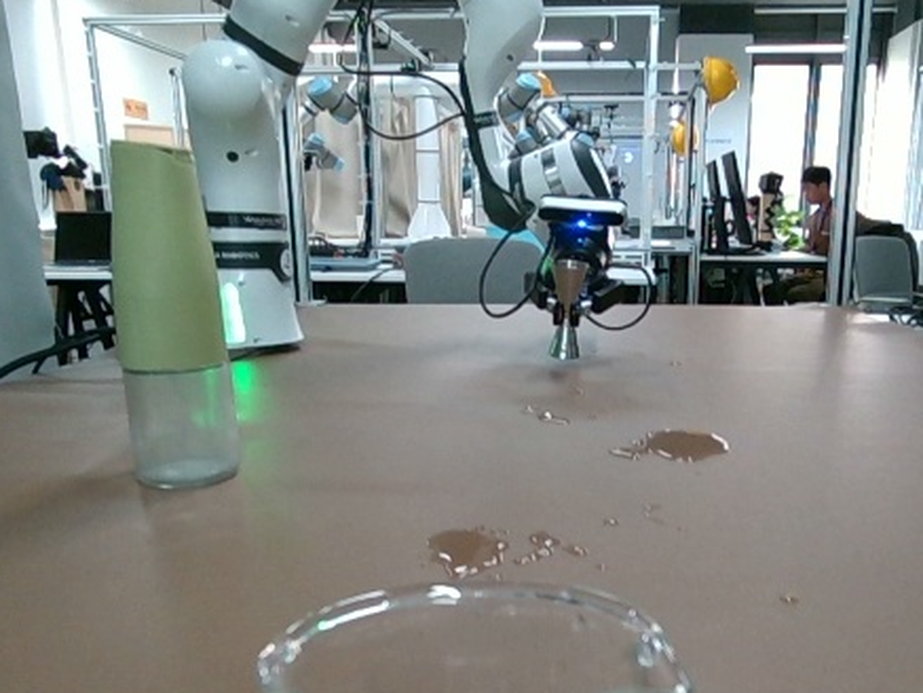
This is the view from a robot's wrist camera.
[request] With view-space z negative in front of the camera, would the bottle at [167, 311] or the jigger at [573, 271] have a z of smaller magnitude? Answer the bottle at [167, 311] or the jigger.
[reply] the bottle
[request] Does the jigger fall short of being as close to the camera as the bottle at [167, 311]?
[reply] yes
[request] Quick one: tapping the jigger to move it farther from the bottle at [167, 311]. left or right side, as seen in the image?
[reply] left
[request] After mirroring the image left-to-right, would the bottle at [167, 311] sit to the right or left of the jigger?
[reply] right
